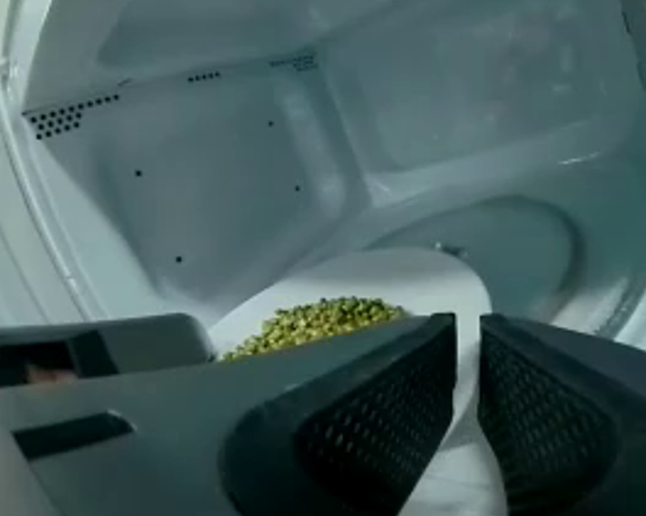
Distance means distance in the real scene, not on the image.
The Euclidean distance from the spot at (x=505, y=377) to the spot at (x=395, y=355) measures 0.033 m.
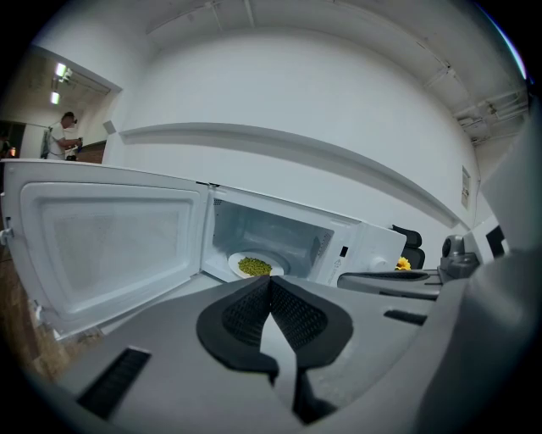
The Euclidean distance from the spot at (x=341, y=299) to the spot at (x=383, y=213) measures 1.310 m.
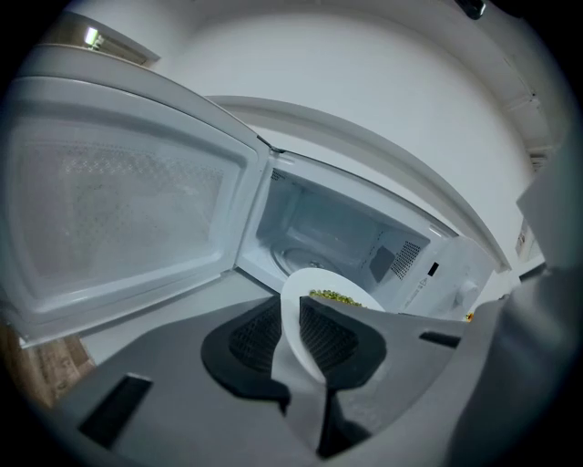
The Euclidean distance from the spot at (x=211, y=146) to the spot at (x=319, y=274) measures 0.190 m.
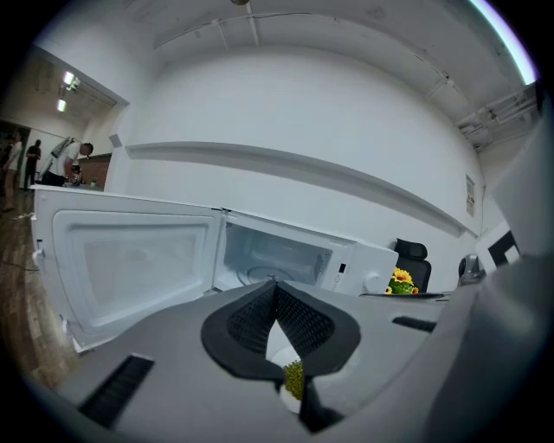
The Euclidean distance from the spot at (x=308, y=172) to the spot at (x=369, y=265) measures 0.946 m.
